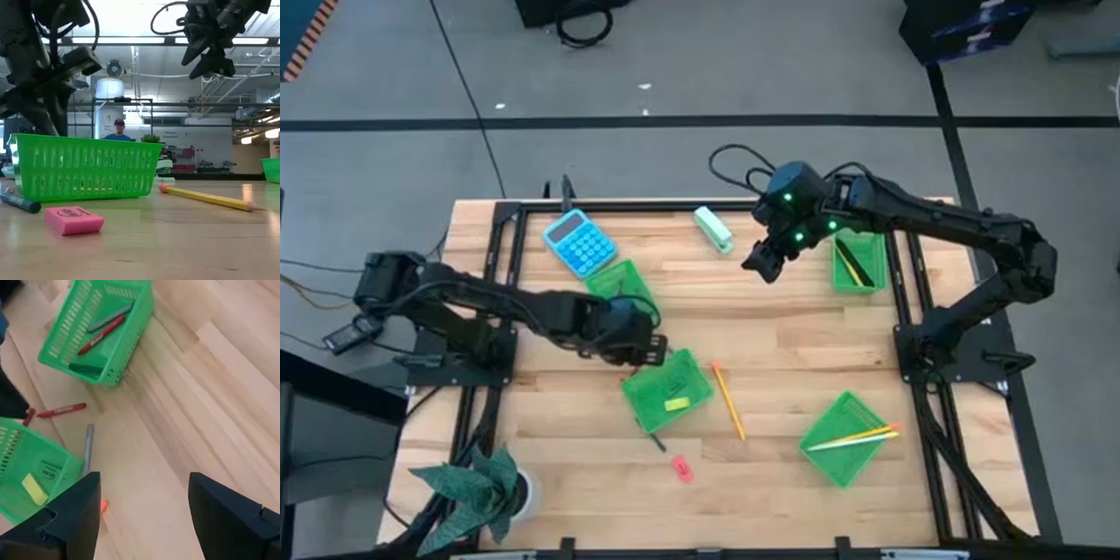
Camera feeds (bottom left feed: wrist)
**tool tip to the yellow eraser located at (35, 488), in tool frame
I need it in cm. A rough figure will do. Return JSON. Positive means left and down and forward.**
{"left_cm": 13, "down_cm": 16, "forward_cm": 25}

